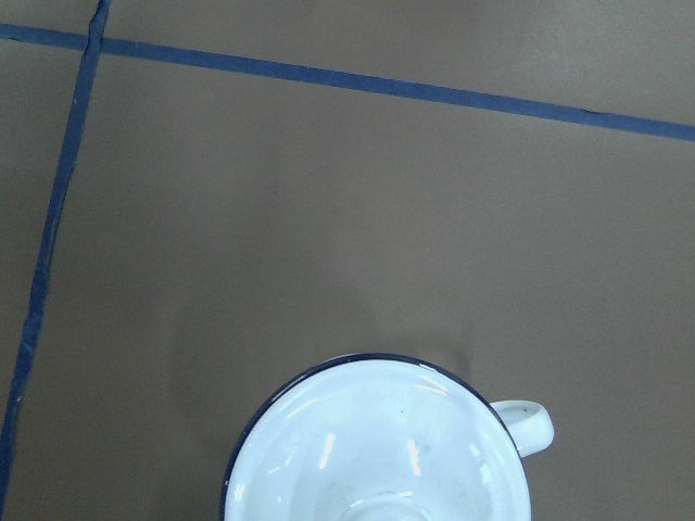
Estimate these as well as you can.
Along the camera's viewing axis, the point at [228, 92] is 0.30 meters out.
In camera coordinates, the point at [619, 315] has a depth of 0.29 meters.
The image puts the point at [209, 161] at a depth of 0.30 meters.
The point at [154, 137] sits 0.30 meters from the camera.
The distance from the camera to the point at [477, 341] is 0.29 meters.
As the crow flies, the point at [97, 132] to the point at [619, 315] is 0.32 meters.
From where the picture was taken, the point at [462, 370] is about 0.29 meters away.
